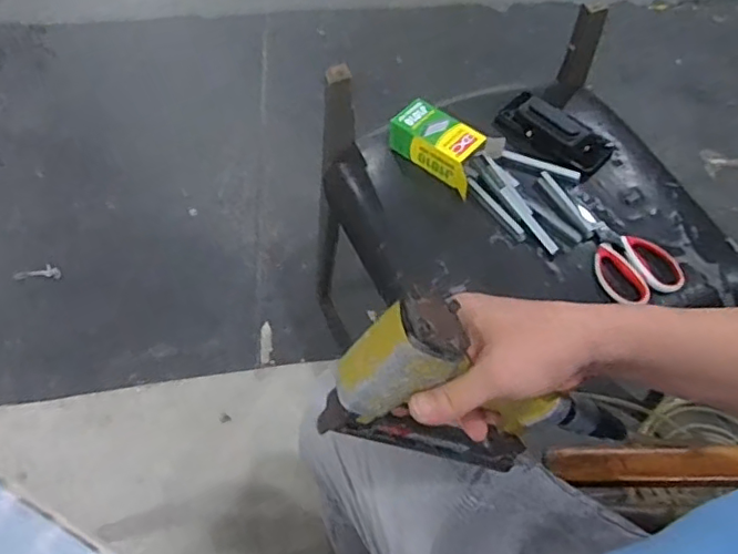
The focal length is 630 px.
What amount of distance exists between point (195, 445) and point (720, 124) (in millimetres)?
1527

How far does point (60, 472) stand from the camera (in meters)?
1.092

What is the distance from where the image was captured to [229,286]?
131.4 centimetres

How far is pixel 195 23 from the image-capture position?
1.790 meters

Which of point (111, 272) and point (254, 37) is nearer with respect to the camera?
point (111, 272)

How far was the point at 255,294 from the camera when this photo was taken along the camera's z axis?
1.309 m

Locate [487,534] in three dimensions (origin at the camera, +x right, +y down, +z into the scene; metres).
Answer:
(0.099, 0.216, 0.531)

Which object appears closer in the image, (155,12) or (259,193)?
(259,193)

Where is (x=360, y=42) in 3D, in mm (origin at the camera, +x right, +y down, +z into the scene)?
(-23, -656, 1771)

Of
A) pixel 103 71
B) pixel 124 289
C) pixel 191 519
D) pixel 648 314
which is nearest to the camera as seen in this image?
pixel 648 314

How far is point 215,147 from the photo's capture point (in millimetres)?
1568

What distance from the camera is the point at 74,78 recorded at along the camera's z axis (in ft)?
5.526

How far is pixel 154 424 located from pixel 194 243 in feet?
1.370

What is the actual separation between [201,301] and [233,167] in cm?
39.6

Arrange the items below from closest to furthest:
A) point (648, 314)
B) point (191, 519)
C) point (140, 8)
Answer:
point (648, 314)
point (191, 519)
point (140, 8)

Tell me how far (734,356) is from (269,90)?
1.484 meters

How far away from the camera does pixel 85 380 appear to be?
3.971 feet

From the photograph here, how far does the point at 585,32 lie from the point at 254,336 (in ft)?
2.607

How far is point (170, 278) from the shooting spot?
4.389 ft

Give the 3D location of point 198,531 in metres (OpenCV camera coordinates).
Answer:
(-0.281, 0.420, 1.045)

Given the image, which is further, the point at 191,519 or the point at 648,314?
the point at 191,519

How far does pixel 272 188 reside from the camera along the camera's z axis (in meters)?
1.490

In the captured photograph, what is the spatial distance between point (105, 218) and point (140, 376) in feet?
1.420
